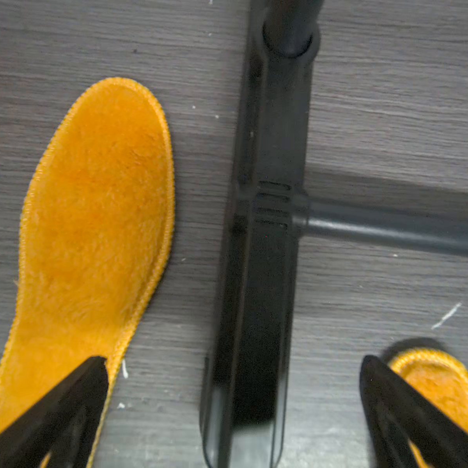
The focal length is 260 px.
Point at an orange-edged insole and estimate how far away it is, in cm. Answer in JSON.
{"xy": [98, 211], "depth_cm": 14.2}
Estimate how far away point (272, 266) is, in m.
0.110
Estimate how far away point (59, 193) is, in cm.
14.1
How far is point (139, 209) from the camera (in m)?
0.144
